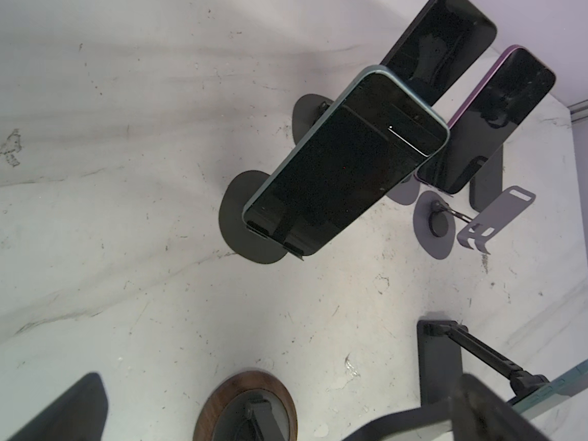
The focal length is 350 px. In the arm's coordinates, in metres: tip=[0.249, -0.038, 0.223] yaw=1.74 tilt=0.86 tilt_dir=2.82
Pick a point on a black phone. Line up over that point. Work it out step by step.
Black phone: pixel (520, 80)
Spot straight below the gripper: (149, 335)
Error right in the image: about 0.295 m
Error up in the image: about 0.214 m
Image right, in the arm's axes = (cos(yaw), sin(yaw)) = (cos(1.74), sin(1.74)) = (-0.168, 0.986)
Image up, in the arm's axes = (-sin(yaw), cos(yaw)) = (-0.986, -0.168)
Move = error right * image right + error up * image up = 0.295 * (-0.168, 0.986) + 0.214 * (-0.986, -0.168) = (-0.261, 0.255) m
Target = tip + move = (0.249, -0.038) + (-0.261, 0.255) = (-0.012, 0.217) m
Length of the move = sqrt((-0.261)^2 + 0.255^2) = 0.365 m
Lined up before moving (within 0.02 m)? 0.365 >= 0.02, so no
